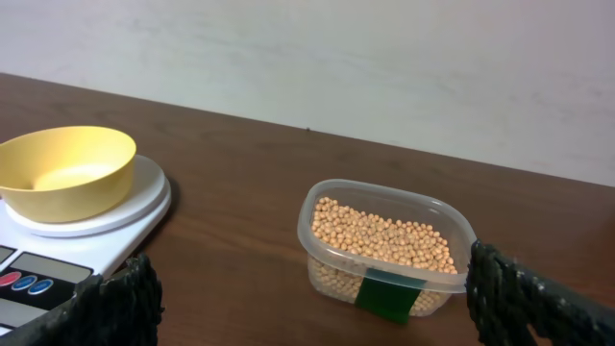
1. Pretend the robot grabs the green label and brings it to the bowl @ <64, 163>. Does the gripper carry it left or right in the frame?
left
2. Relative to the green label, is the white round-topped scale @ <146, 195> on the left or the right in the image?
left
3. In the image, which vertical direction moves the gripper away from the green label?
up
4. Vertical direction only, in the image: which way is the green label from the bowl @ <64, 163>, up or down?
down
